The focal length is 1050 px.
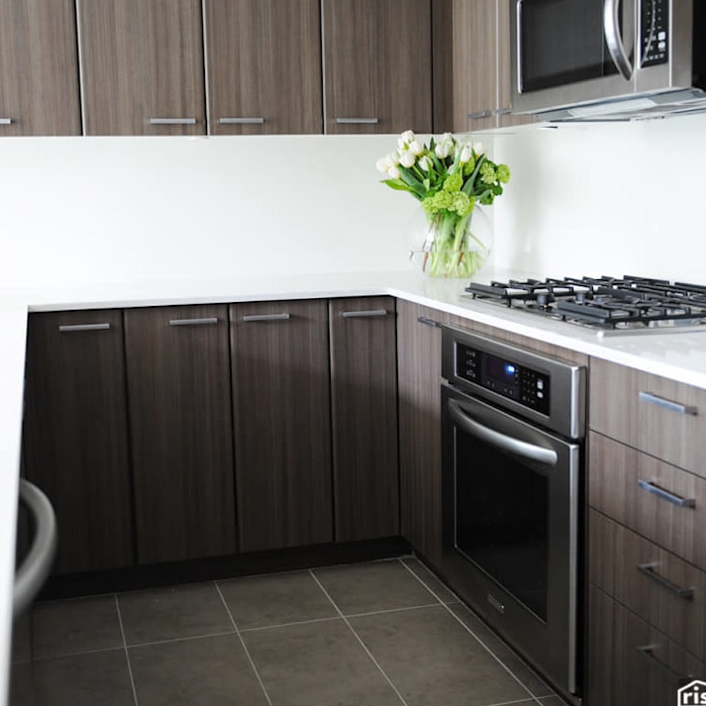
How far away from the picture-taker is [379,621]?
3.03m

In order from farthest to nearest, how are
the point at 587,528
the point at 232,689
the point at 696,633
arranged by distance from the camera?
the point at 232,689 → the point at 587,528 → the point at 696,633

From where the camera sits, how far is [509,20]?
10.1 feet

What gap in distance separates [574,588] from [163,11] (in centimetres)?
225

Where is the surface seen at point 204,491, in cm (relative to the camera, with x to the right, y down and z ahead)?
(-47, 44, 333)

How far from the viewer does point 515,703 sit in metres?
2.53

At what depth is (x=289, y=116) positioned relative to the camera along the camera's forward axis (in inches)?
140

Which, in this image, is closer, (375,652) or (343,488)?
(375,652)

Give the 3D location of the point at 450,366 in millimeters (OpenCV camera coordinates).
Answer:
(270, 38, 2916)

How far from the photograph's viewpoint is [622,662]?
2.14m

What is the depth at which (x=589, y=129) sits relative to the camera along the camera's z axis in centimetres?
334

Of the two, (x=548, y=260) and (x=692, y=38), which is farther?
(x=548, y=260)

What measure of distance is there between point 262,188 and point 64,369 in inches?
42.6

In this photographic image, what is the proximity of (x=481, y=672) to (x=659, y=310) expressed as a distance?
1033 millimetres

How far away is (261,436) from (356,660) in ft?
2.77

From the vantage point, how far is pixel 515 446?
2464 millimetres

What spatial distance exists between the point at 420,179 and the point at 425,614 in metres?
1.43

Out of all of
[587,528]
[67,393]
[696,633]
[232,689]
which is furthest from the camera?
[67,393]

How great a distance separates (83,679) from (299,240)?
1.80 m

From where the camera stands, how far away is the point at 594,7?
2548mm

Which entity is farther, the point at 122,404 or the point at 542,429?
the point at 122,404

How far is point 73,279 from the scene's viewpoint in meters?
3.68

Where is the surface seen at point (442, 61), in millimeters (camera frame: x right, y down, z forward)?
(314, -1026, 3692)
